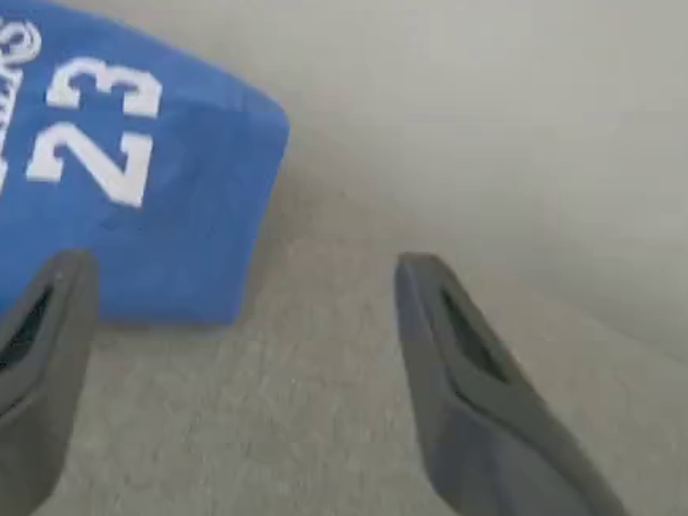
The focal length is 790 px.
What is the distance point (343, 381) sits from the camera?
247 mm

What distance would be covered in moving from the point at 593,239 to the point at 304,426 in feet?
0.618

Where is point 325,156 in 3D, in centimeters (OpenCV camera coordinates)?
(-1.0, -4.8, 38.0)

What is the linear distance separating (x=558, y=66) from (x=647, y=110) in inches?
1.46

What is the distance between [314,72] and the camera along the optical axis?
340mm

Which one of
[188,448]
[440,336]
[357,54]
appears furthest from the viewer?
[357,54]

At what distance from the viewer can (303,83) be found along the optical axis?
0.347m

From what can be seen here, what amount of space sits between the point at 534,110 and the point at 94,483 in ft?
0.717

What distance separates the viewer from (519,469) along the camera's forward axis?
0.262 feet

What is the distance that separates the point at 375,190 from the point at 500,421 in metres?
0.304

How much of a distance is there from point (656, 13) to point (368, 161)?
141 millimetres

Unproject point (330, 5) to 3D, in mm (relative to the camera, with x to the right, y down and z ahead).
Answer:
(-6, -102, 312)

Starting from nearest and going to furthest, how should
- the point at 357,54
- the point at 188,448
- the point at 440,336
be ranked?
the point at 440,336 → the point at 188,448 → the point at 357,54

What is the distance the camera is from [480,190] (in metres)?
0.364

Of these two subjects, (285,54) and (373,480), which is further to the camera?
(285,54)

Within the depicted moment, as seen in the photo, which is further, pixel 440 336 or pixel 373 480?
pixel 373 480

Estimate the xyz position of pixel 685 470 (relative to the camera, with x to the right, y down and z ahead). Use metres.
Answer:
(0.116, 0.072, 0.295)

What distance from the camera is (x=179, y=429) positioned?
21.2 cm

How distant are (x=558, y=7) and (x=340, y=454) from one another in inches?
6.77

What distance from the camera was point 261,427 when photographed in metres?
0.225

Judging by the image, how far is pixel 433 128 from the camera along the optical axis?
1.129ft

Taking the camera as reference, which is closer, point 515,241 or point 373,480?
point 373,480

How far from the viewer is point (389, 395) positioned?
0.824 feet
